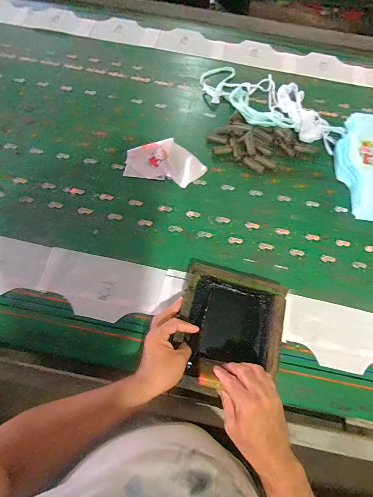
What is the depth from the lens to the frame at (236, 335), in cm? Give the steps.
Edges: (212, 266), (213, 397)
Physical span across the line of sight ≈ 27.0 cm
Span in the image = √((213 − 212)² + (397 − 266)²) = 131 px
Focal length ≈ 270 px
Depth = focal length × physical span / span in the image = 270 × 27.0 / 131 = 55.6 cm
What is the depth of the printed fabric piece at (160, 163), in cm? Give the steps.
Edges: (126, 152), (207, 169)
Physical span across the line of sight ≈ 22.5 cm
Span in the image = √((207 − 126)² + (169 − 152)²) = 83 px
Depth = focal length × physical span / span in the image = 270 × 22.5 / 83 = 73.2 cm
